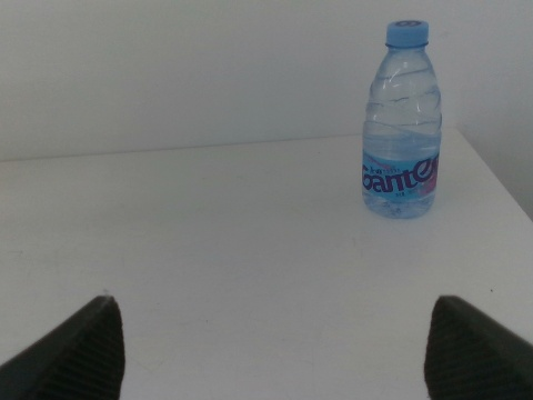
Compute the lateral displacement of the bottle at column 402, row 121 from the center of the fingertips. (in cm) Positive means right. -> +11.6
How far does the hand have to reach forward to get level with the bottle at column 402, row 121? (in cm) -> 30.3
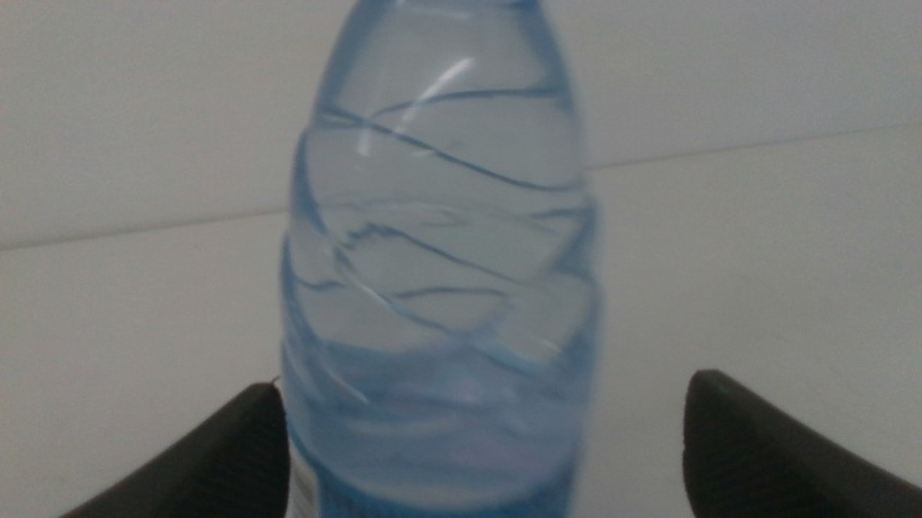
Compute the lateral displacement of the bottle at column 440, row 150 from the center of the fingertips. (in cm) Count right as positive. -> -1.6
How far does the hand have to reach forward to get level with the bottle at column 440, row 150? (in cm) -> 27.8
